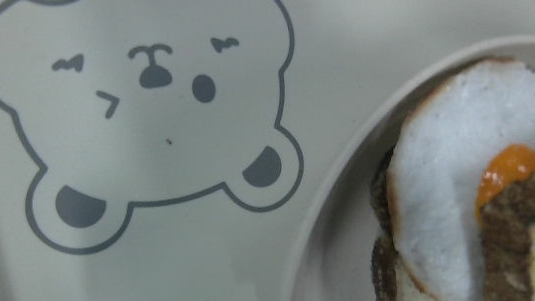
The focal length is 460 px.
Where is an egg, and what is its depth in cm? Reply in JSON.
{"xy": [487, 115], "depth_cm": 16.0}
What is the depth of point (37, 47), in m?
0.164
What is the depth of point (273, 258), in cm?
18.9
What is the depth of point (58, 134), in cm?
16.6
